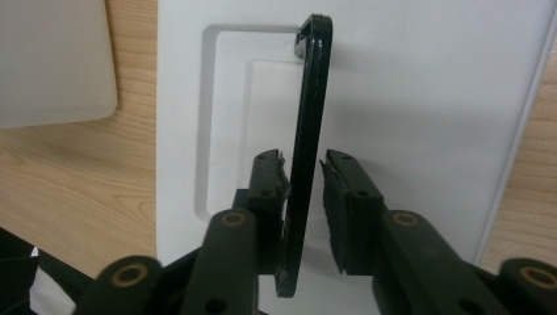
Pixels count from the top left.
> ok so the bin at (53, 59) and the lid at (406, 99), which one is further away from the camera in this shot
bin
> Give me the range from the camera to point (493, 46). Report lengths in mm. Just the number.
102
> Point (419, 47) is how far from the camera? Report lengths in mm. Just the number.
110
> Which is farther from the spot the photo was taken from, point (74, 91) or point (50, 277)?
point (50, 277)
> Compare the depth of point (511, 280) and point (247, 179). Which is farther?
point (247, 179)
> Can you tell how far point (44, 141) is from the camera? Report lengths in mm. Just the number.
273
